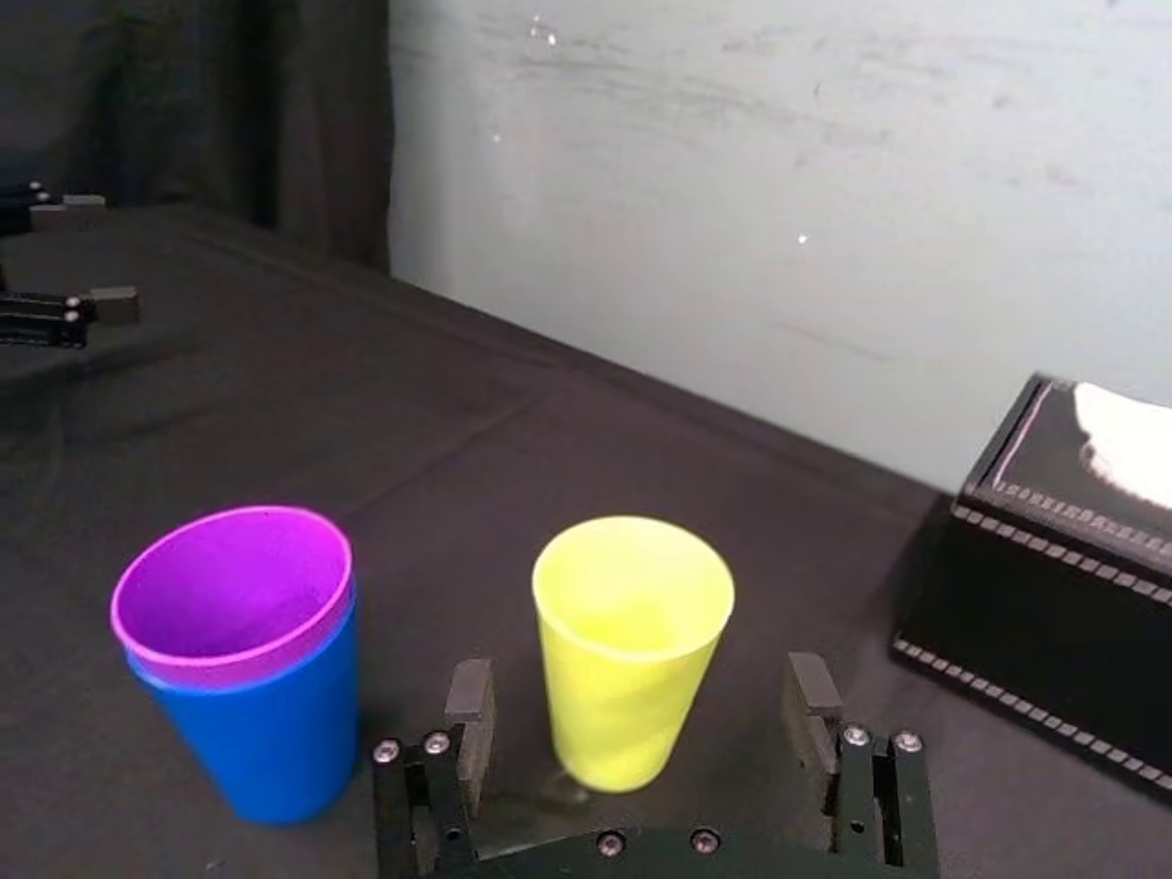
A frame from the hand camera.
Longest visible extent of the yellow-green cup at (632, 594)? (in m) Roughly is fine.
The maximum extent of the yellow-green cup at (632, 594) is roughly 0.09 meters.
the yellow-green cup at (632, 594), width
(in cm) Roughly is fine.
A grasp on the yellow-green cup at (632, 594) requires a jaw opening of about 5 centimeters.
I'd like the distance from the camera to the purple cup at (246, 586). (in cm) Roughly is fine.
The distance from the camera to the purple cup at (246, 586) is 24 centimeters.
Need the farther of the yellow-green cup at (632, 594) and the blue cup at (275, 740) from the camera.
Between the blue cup at (275, 740) and the yellow-green cup at (632, 594), the one that lies farther from the camera is the yellow-green cup.
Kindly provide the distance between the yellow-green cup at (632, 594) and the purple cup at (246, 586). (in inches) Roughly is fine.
From the yellow-green cup at (632, 594) to the purple cup at (246, 586) it is 5 inches.
